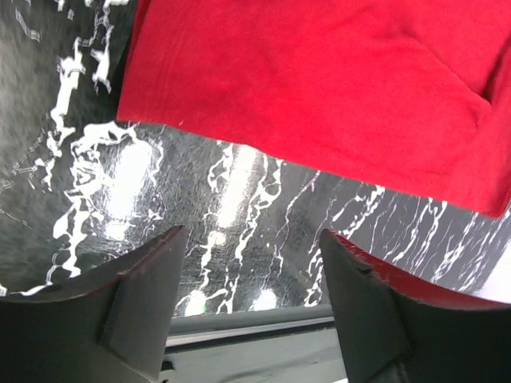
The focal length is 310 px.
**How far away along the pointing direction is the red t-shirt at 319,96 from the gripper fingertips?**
15.0 centimeters.

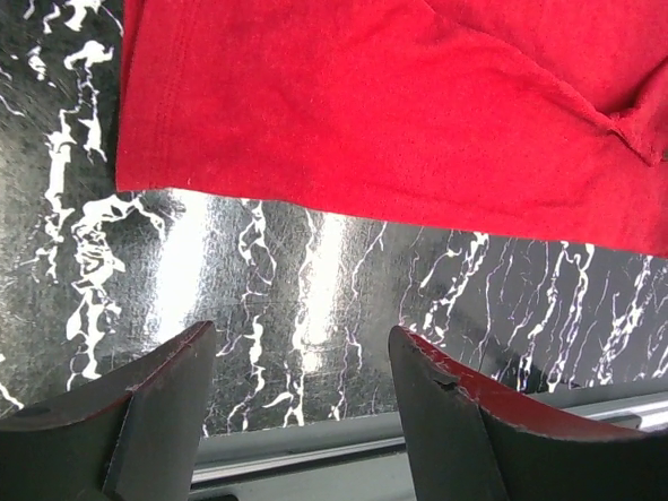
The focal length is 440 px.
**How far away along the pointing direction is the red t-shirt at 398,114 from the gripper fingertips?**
19.9 centimeters.

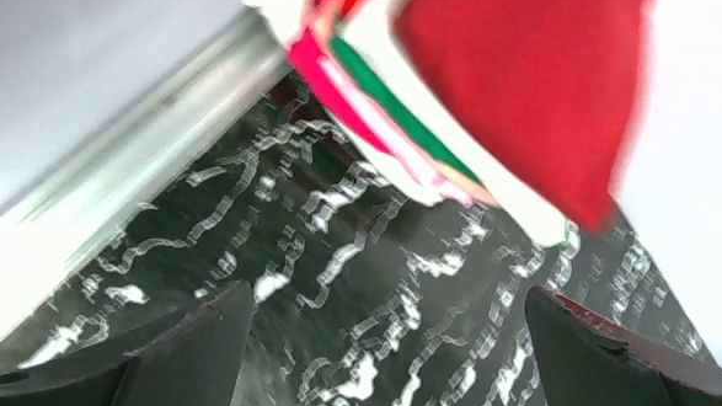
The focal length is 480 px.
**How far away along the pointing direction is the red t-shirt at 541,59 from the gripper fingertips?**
21.2 centimeters.

